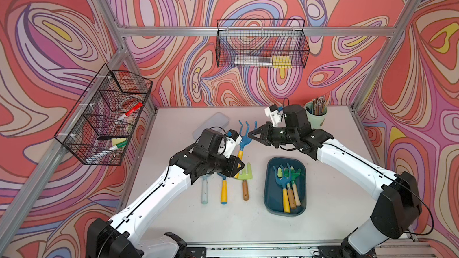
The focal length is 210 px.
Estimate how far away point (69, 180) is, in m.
0.68
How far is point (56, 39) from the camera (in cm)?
62.9
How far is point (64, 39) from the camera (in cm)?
65.7
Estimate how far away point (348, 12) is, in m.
0.89
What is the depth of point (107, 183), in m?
0.87
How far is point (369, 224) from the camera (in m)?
0.53
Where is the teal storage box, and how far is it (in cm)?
(273, 198), 86.9 cm
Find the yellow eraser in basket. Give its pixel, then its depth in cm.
(285, 59), 92.7 cm
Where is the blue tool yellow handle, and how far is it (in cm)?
(283, 181), 92.6 cm
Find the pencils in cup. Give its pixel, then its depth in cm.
(318, 103), 99.5 cm
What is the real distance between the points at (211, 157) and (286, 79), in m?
0.69
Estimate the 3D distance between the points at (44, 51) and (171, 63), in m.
0.51
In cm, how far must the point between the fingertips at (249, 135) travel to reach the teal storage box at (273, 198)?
29.2
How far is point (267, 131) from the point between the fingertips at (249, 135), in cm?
11.1
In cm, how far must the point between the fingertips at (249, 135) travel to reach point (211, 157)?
19.4
